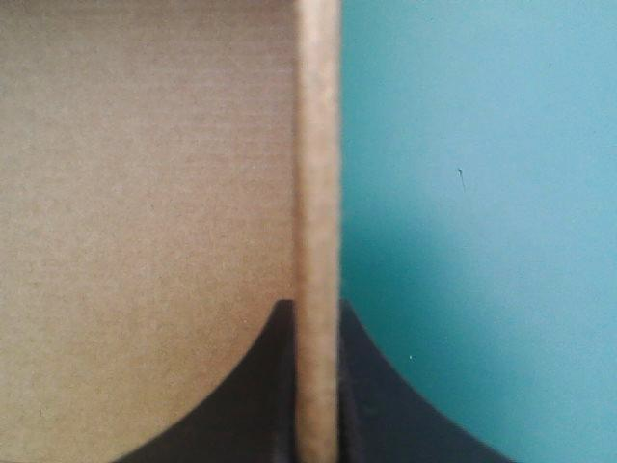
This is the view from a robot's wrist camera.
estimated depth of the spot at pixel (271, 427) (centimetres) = 6.7
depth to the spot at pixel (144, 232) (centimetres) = 15.4
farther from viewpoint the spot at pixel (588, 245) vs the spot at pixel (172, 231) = spot at pixel (588, 245)
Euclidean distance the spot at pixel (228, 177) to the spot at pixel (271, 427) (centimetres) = 9.3
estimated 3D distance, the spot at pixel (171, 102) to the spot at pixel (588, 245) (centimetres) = 24.7
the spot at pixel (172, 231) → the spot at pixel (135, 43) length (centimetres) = 6.0
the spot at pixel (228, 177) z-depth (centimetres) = 14.9
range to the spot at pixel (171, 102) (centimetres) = 14.9
